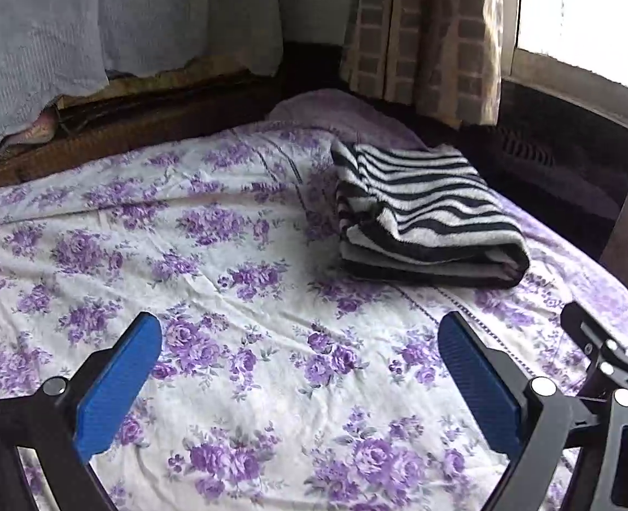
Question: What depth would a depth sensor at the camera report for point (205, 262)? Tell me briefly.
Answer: Along the camera's viewing axis, point (205, 262) is 31.0 centimeters out.

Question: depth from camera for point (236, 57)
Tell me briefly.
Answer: Point (236, 57) appears at a camera distance of 65.2 centimeters.

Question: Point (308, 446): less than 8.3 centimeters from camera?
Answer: No

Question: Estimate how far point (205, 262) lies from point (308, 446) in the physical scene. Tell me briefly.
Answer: Measured in 3D, the distance from point (308, 446) to point (205, 262) is 19.5 centimeters.

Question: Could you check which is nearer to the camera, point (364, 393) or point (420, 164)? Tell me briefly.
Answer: Looking at point (364, 393) and point (420, 164), the camera sits closer to point (364, 393).

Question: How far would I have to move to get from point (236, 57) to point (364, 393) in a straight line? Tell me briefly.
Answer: The distance separating point (236, 57) and point (364, 393) is roughly 72.1 centimeters.

